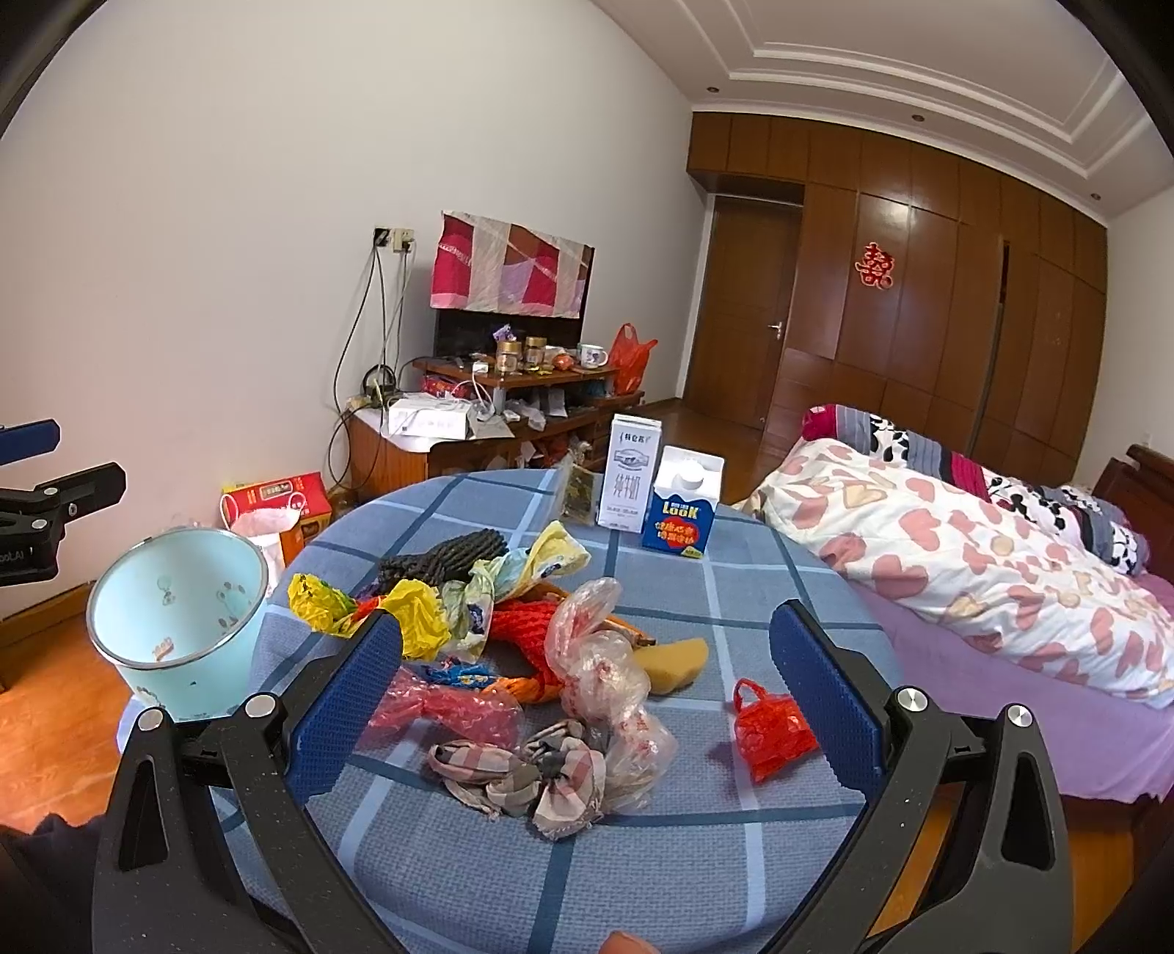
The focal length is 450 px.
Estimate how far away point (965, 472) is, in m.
1.258
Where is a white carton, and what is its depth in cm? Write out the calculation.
Location: (633, 445)
Endpoints: (620, 530), (638, 417)
Span in pixels = sqrt((638 - 620)^2 + (530 - 417)^2) = 114 px
Actual span ≈ 13.5 cm
Distance from the camera = focal length * actual span / span in pixels = 450 * 13.5 / 114 = 53.3 cm
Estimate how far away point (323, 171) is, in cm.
105.1
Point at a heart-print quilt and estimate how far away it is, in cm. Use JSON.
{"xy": [886, 531], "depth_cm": 72.7}
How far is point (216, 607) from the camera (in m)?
0.409
